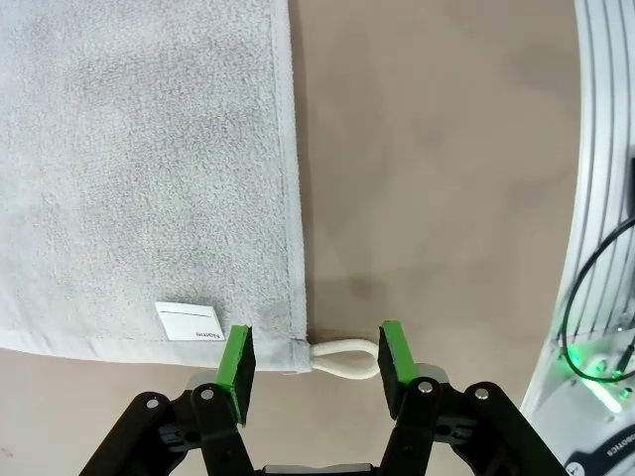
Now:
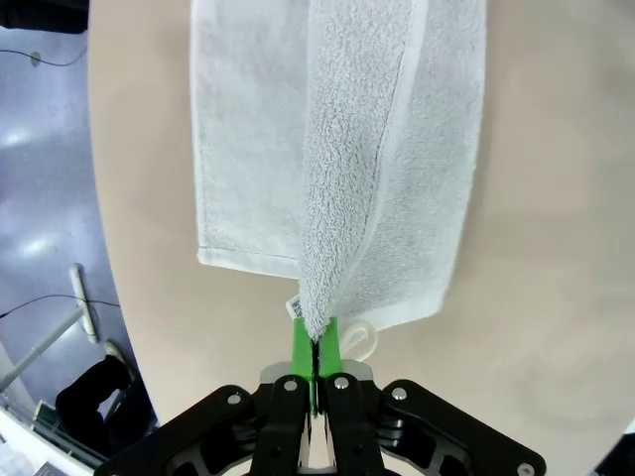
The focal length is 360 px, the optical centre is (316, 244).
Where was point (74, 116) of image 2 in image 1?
out of view
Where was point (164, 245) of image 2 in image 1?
out of view
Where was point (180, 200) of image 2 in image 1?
out of view
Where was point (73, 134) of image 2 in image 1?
out of view
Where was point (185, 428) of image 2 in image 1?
on the gripper
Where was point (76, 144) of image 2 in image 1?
out of view
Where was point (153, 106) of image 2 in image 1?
out of view
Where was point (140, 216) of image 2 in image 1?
out of view
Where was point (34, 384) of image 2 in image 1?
out of view
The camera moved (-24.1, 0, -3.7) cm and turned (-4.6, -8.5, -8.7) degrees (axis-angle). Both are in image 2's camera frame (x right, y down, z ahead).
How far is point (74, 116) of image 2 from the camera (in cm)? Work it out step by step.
Match in image 1: out of view, so can't triangulate
Estimated depth ≈ 122.0 cm
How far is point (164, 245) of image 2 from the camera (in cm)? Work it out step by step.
Match in image 1: out of view, so can't triangulate
Estimated depth ≈ 28.2 cm
